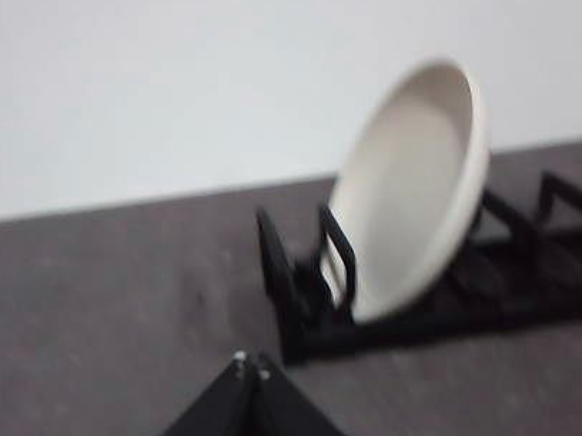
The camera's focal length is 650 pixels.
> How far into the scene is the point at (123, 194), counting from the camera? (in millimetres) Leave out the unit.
791
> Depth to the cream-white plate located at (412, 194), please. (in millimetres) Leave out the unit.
492
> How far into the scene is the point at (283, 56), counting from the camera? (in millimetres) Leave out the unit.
767
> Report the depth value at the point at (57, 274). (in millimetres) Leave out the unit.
621
